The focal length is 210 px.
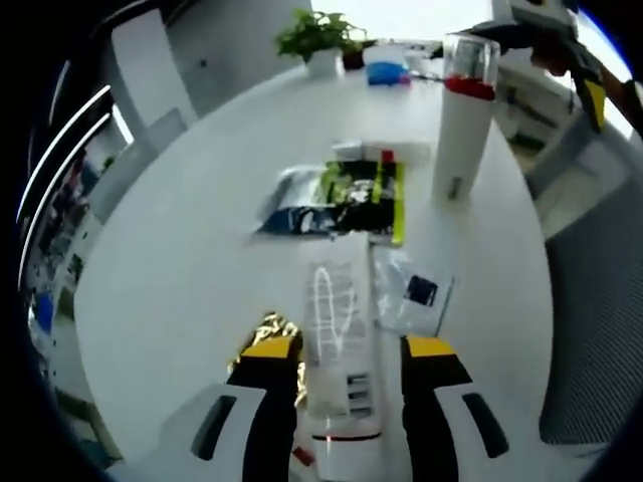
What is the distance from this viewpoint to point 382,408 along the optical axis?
0.112 metres

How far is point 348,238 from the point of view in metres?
0.182

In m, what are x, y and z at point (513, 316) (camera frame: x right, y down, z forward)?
(0.140, 0.056, 0.125)

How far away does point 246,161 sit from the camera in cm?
31.7

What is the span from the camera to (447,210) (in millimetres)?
193

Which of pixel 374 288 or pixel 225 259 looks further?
pixel 225 259

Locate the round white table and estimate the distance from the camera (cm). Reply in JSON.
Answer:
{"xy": [181, 271], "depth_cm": 20.5}

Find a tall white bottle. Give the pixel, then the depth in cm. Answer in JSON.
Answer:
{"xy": [463, 121], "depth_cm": 11.4}

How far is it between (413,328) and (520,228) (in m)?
0.162

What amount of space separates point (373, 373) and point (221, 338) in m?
0.133

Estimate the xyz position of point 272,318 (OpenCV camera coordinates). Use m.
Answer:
(-0.056, 0.058, 0.160)

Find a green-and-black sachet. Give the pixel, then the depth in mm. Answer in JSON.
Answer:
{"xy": [353, 196], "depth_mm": 217}

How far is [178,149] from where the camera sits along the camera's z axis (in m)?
0.529

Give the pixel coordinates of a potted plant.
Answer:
[317, 35]

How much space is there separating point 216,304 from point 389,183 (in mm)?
217

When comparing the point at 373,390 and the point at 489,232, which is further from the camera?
the point at 489,232

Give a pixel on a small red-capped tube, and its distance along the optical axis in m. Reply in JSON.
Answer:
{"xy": [381, 153], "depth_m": 0.231}

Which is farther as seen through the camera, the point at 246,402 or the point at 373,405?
the point at 373,405

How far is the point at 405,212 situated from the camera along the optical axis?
19.9 centimetres

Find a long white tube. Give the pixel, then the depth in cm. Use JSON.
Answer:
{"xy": [340, 331], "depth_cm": 12.5}

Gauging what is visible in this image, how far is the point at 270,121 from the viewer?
0.419 metres

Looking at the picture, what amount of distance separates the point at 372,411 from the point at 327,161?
270 millimetres

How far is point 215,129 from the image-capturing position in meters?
0.516
